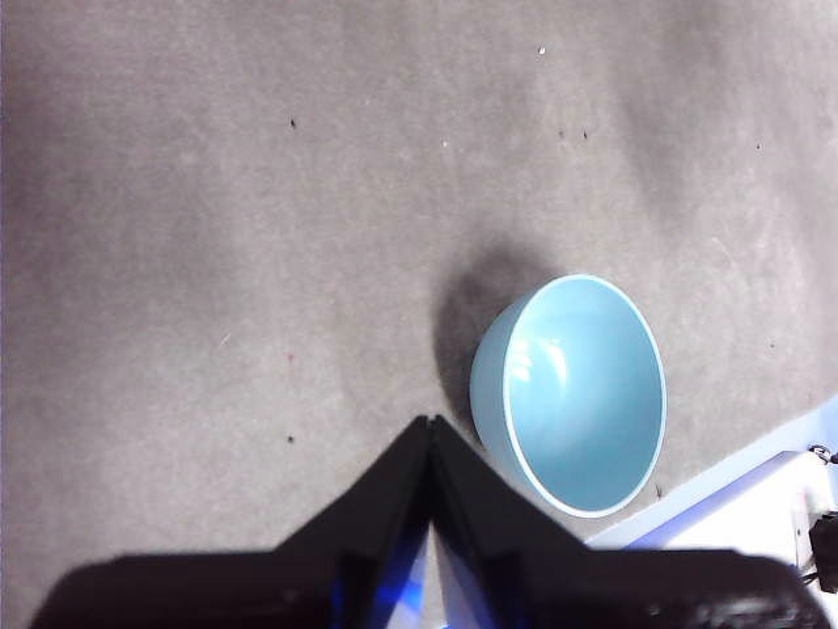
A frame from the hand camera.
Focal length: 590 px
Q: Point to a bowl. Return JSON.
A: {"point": [570, 395]}
